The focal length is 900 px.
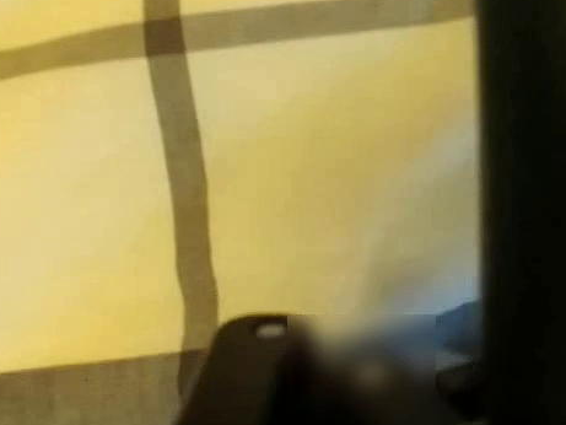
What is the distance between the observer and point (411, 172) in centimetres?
22.3

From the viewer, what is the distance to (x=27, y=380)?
0.792 feet

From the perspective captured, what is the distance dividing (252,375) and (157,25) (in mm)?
134

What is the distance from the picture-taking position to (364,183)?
0.225 m

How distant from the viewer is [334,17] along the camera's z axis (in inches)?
8.73

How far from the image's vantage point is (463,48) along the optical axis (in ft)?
0.717

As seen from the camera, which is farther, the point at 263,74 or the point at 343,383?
the point at 263,74

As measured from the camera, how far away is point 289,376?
0.115m

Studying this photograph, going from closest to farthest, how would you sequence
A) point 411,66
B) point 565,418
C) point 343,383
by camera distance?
point 565,418
point 343,383
point 411,66

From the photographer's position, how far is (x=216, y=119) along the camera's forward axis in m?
0.228

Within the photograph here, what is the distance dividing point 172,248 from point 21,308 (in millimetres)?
40

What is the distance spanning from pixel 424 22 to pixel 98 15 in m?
0.078

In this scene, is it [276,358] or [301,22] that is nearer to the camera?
[276,358]

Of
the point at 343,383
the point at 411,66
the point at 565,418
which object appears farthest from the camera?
the point at 411,66

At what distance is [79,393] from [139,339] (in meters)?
0.020

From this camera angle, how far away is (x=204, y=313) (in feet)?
0.768

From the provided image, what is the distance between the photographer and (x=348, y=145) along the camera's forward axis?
22.4 cm

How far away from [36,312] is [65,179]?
0.111 ft

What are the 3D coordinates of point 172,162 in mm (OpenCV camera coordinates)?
(-26, -12, 231)

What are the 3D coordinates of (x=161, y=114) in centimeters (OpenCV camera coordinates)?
(-2.9, -2.4, 23.0)

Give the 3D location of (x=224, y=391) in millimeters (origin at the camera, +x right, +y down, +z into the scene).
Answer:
(-7, 21, 111)

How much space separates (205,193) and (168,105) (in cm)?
2.3

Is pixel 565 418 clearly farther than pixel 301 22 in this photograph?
No
